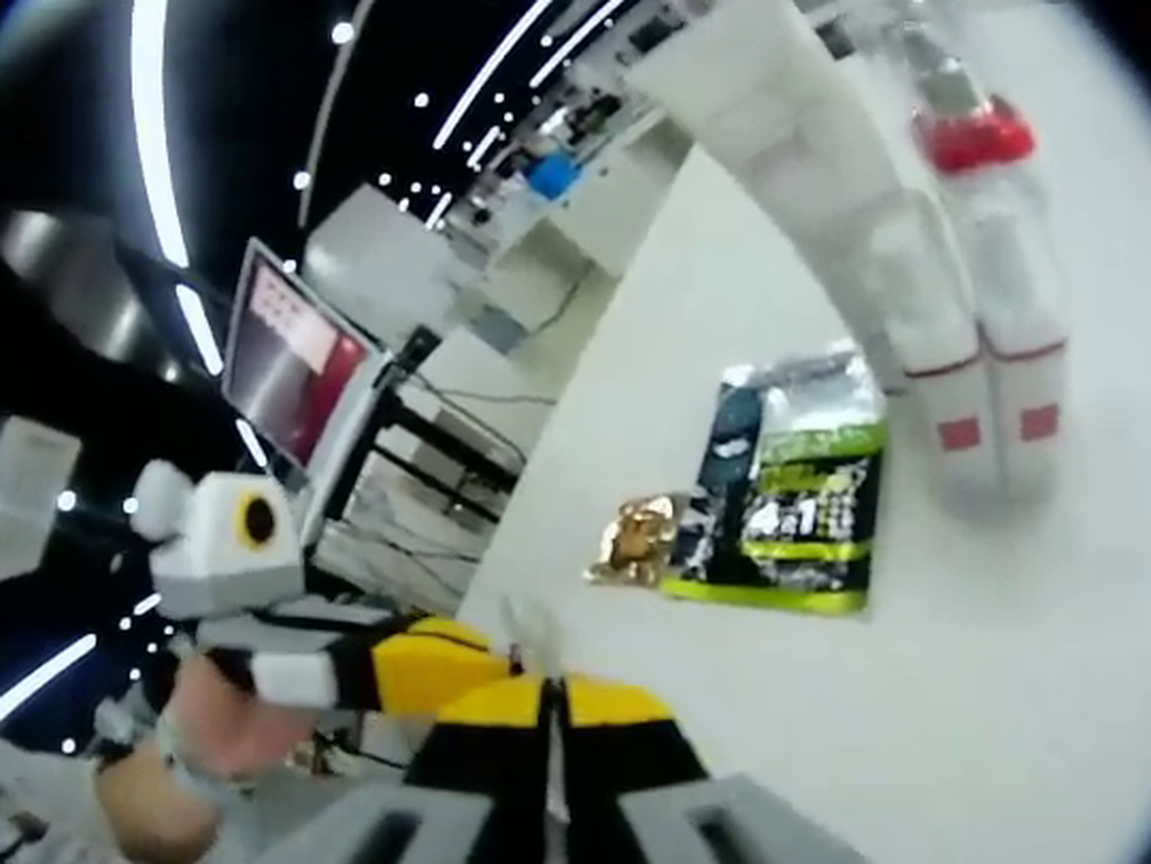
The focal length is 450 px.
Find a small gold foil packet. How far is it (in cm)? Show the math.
Position in the image: (637, 539)
Opposite edges: (619, 584), (652, 497)
Apparent size = √((652 - 619)² + (584 - 497)²) = 93 px
Physical size ≈ 6.1 cm
Depth = focal length × physical size / apparent size = 450 × 6.1 / 93 = 29.5 cm
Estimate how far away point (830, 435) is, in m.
0.19
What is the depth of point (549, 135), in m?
3.58
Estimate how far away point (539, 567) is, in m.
0.35
